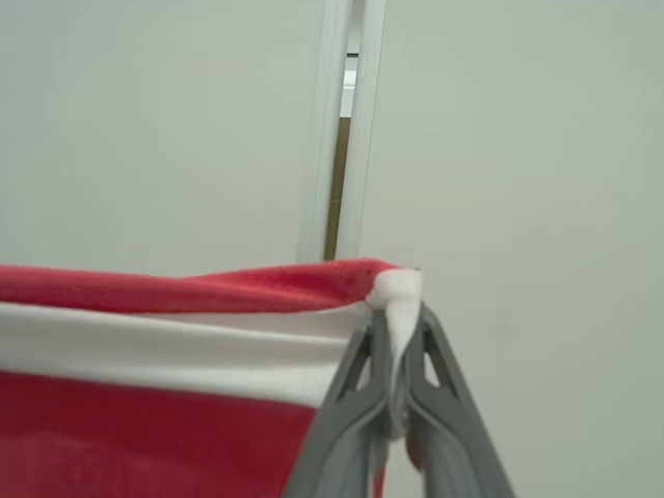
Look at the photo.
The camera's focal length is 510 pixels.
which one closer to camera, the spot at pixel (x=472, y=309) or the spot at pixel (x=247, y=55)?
the spot at pixel (x=472, y=309)
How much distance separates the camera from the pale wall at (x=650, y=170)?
65.7 centimetres
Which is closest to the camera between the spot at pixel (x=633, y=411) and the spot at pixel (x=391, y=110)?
the spot at pixel (x=633, y=411)
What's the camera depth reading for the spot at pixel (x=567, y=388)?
62.0 centimetres
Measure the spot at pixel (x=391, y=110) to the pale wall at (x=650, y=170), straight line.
36.8 centimetres
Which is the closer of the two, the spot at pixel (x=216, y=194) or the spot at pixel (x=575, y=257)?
the spot at pixel (x=575, y=257)
